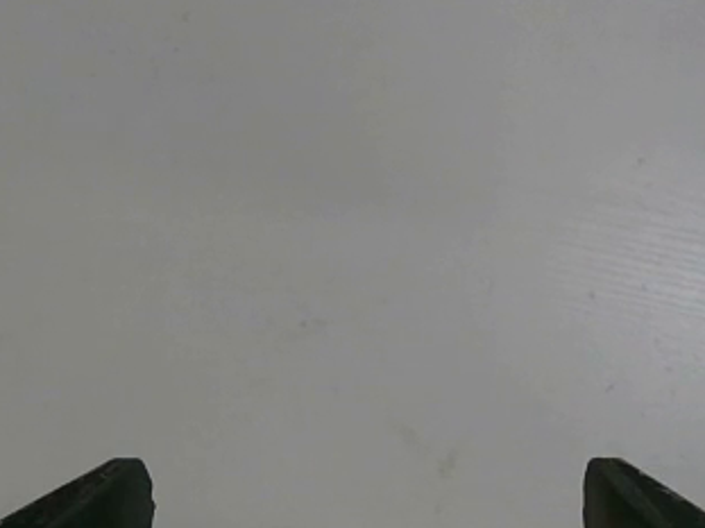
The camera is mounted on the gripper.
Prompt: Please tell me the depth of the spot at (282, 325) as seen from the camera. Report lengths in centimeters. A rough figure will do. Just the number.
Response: 43

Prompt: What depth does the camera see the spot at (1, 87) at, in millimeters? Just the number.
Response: 464

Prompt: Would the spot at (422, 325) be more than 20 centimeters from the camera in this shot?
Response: yes

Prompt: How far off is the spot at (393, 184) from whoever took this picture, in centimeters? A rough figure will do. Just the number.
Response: 44

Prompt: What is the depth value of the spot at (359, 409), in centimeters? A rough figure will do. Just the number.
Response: 42

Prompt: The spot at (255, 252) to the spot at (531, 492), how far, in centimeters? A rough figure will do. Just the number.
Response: 18

